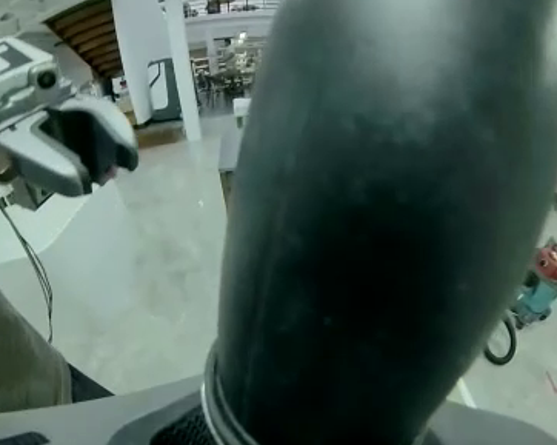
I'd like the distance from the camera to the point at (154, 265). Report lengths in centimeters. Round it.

Roughly 141 centimeters.

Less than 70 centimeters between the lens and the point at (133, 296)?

No.

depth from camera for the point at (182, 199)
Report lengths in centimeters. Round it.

Roughly 212 centimeters.

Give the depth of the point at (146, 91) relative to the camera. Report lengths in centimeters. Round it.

Roughly 369 centimeters.

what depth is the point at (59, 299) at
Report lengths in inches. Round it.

Roughly 32 inches.

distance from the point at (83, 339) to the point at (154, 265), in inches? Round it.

Roughly 25 inches.

